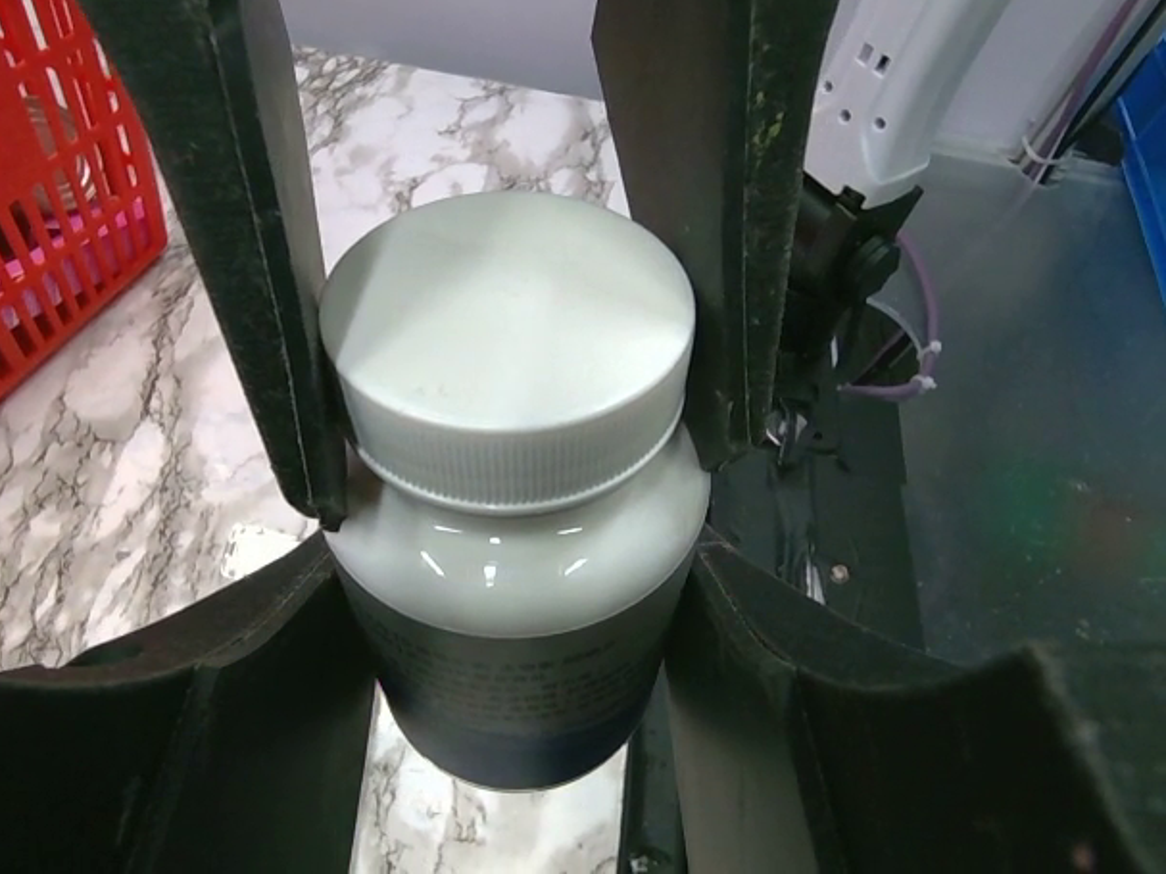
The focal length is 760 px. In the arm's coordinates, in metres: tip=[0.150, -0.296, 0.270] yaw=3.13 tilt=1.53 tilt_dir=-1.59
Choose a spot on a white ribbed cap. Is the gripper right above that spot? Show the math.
White ribbed cap: at (506, 331)
Going straight down, the gripper lands at: (524, 516)
Gap right in the picture ≈ -0.007 m
Gap up in the picture ≈ -0.024 m (measured in the arm's xy plane; from this camera angle, the point appears above the landing spot)
Picture right, in the arm's axes = (cos(yaw), sin(yaw)) = (cos(3.13), sin(3.13)) = (-1.000, 0.012)
Picture up, in the arm's axes = (-sin(yaw), cos(yaw)) = (-0.012, -1.000)
Move = gap right * picture right + gap up * picture up = -0.007 * (-1.000, 0.012) + (-0.024) * (-0.012, -1.000) = (0.007, 0.024) m
Goal = tip + move = (0.150, -0.296) + (0.007, 0.024) = (0.157, -0.272) m
Distance to move = sqrt(0.007^2 + 0.024^2) = 0.025 m
Lined up (within 0.02 m)? 0.025 >= 0.02, so no
